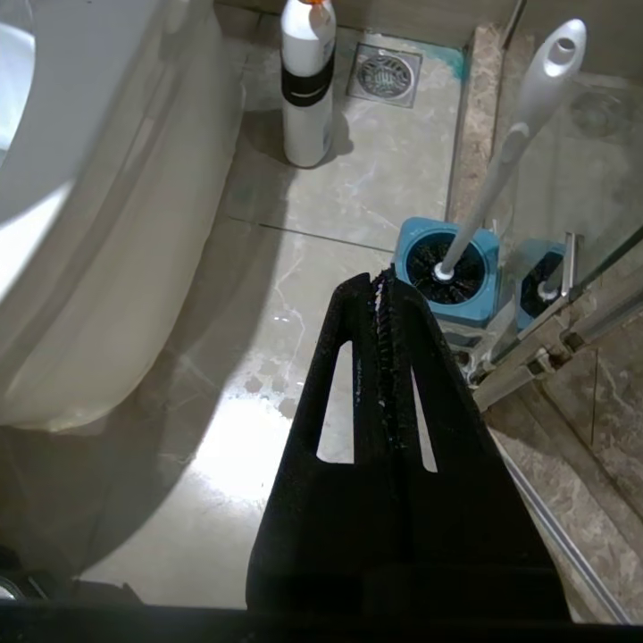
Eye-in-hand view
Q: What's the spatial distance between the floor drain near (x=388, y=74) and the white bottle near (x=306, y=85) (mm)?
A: 263mm
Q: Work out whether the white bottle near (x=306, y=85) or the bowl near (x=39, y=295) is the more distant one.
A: the white bottle
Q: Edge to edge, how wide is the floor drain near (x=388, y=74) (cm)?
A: 10.0cm
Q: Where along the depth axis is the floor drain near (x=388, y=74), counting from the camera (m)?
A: 0.862m
